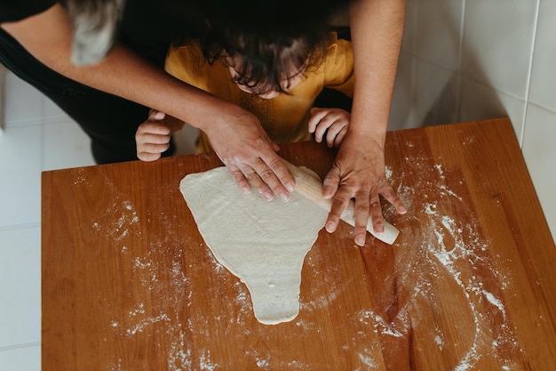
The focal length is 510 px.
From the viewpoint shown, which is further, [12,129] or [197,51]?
[12,129]

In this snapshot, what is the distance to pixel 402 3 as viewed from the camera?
867 mm

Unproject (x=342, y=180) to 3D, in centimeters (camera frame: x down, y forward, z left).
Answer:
(-1, 91, -11)

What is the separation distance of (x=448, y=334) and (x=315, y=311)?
0.20m

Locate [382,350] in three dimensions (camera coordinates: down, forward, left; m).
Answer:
(0.25, 0.77, -0.16)

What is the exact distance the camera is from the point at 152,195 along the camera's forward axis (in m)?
0.90

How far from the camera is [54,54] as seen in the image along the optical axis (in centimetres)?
81

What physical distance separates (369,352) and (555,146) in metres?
0.46

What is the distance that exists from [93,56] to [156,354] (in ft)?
1.43

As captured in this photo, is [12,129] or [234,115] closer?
[234,115]

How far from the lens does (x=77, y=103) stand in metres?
1.10

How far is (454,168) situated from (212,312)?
0.49m

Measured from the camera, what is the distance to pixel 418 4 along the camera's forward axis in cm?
125

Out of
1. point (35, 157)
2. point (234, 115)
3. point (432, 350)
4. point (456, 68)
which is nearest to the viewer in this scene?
point (432, 350)

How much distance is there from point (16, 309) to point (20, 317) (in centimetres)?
3

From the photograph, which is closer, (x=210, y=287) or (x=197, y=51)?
(x=210, y=287)

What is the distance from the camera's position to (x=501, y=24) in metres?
0.94

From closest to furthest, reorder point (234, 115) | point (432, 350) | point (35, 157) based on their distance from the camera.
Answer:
point (432, 350), point (234, 115), point (35, 157)

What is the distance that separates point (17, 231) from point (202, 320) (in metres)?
1.06

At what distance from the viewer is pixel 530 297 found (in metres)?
0.80

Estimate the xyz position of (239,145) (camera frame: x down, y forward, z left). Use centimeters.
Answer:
(-7, 91, 7)

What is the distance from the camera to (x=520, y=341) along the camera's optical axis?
0.77 metres

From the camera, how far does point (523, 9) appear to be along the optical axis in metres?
0.87
